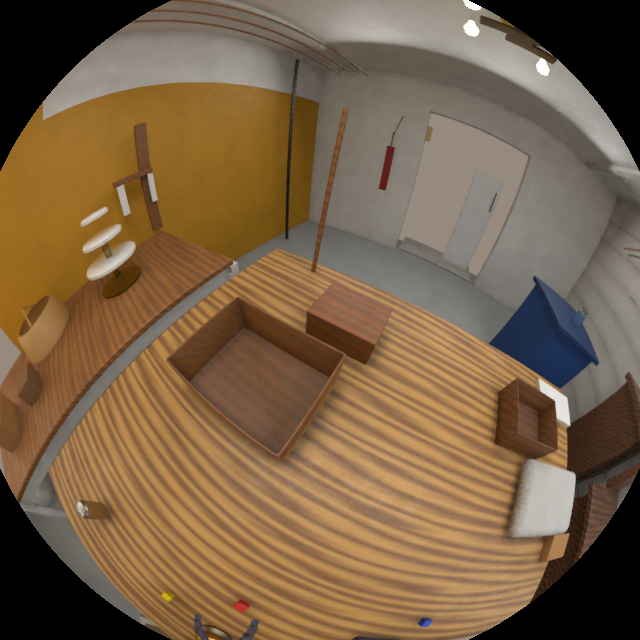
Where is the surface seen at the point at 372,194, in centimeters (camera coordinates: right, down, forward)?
(85.5, -204.5, 297.9)

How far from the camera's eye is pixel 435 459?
1.813 feet

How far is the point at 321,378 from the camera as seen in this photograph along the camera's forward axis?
2.434ft

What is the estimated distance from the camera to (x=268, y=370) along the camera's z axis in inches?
29.22

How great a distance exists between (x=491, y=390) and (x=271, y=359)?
3.331 ft

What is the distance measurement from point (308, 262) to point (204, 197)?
5.313 feet

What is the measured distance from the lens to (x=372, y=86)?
5.506 feet

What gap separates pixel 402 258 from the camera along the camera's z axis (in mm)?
3211

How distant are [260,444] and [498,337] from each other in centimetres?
256.1

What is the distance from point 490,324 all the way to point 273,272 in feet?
9.80

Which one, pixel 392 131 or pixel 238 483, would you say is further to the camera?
pixel 392 131

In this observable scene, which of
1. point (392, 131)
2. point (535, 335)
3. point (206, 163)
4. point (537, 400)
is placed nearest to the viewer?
point (537, 400)

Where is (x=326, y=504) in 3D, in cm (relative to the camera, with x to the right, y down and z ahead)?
(1.9, 53.9, 45.7)

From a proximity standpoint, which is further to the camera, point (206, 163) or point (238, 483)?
point (206, 163)

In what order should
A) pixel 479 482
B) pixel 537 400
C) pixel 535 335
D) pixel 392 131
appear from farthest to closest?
1. pixel 392 131
2. pixel 535 335
3. pixel 537 400
4. pixel 479 482

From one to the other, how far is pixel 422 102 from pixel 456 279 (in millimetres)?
2887

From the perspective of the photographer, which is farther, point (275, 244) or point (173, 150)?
point (275, 244)

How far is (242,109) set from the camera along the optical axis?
4.650ft

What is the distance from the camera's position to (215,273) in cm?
109.9

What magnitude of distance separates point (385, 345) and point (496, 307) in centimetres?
321.8

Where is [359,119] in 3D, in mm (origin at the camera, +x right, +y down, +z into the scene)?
(603, -3061, 2180)

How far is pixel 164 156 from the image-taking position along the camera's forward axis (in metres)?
1.13

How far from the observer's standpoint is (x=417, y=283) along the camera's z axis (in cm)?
276.7
